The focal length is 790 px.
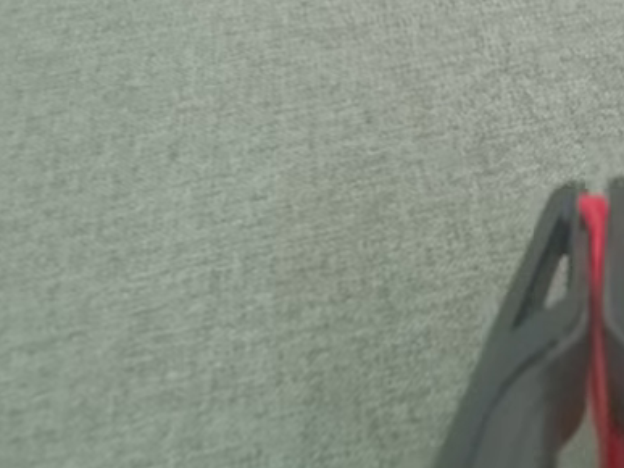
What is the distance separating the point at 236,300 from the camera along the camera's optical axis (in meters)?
0.14

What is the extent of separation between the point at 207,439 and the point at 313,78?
2.70 inches

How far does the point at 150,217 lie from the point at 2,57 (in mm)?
60

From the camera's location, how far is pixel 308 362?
12.6 centimetres

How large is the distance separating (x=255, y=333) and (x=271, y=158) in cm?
3.3

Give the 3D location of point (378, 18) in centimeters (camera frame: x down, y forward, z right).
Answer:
(-4.4, 16.1, 1.3)

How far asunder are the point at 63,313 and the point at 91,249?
1.2 cm

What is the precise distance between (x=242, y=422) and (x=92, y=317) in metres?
0.03

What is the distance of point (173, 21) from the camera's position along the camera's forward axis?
0.582 feet

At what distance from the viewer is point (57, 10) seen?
0.19m

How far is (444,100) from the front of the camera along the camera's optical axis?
144 millimetres

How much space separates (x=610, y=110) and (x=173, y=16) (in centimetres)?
9.5

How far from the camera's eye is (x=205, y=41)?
0.561 feet

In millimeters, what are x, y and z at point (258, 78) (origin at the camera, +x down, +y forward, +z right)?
(-30, 160, -10)

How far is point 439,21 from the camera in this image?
15.5 centimetres

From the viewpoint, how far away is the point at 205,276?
0.14 meters

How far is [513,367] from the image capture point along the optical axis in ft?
0.25

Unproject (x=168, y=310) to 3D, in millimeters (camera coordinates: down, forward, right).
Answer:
(12, 139, -21)
